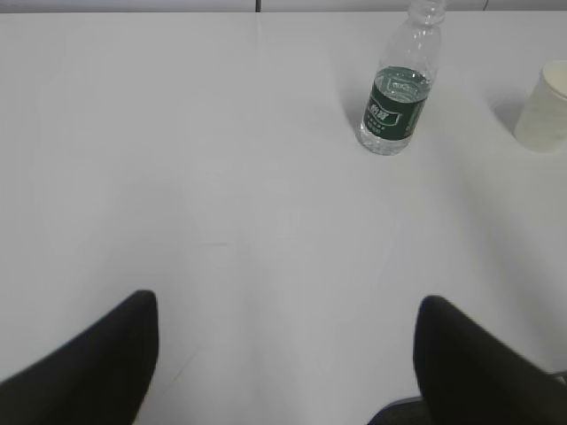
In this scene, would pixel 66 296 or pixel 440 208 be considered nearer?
pixel 66 296

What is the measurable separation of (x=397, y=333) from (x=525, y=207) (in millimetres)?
217

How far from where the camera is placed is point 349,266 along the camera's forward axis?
406mm

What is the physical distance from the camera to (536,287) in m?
0.41

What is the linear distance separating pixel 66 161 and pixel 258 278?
248 mm

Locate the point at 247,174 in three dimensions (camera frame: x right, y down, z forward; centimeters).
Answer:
(-4.2, -2.8, 47.2)

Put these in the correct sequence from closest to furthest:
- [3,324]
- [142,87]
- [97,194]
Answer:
[3,324]
[97,194]
[142,87]

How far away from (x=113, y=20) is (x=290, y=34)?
262 mm

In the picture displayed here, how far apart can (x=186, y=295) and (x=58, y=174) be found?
20.0cm

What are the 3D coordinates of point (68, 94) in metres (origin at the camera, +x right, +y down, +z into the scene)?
(-0.266, -0.130, 0.537)

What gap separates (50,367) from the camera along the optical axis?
74mm

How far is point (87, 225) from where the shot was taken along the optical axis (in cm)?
41.6

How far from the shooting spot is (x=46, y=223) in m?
0.41

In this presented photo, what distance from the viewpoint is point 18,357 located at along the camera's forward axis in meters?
0.34

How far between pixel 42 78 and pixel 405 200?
46.9 cm

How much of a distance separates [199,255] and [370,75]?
36.1cm

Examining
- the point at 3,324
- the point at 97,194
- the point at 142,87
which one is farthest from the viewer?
the point at 142,87

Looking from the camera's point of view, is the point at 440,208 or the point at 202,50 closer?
the point at 440,208

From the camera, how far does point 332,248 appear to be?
1.372 feet

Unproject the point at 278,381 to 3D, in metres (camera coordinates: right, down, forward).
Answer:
(-0.006, 0.139, 0.336)

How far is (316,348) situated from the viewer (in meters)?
0.35

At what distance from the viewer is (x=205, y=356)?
1.131 feet

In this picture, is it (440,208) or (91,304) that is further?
(440,208)
